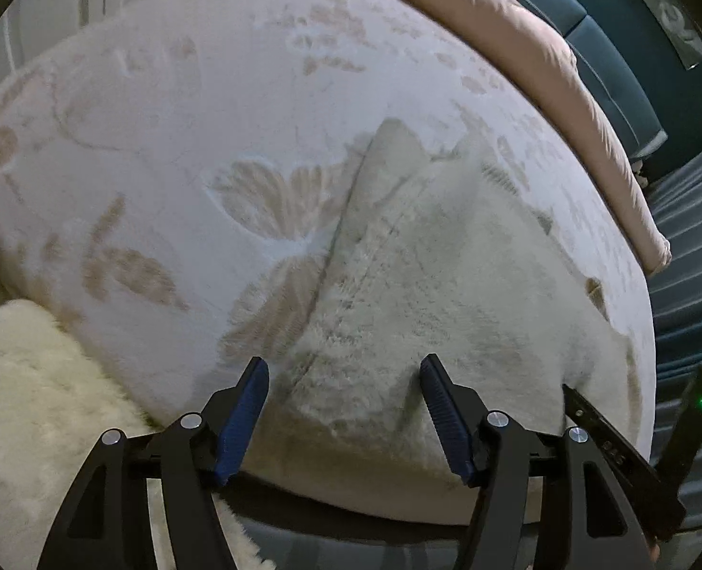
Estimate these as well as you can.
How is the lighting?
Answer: Dim and uneven
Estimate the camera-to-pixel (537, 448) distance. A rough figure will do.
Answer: Approx. 6 centimeters.
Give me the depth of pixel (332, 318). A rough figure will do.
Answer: Approx. 12 centimeters.
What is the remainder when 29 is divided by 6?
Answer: The remainder is 5, since 6 times 4 is 24.
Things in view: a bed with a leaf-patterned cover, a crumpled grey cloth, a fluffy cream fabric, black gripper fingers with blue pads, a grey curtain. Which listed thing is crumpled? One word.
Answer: Cloth
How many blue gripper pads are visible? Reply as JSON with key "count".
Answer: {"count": 2}
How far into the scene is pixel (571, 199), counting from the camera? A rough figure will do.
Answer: Approx. 41 centimeters.
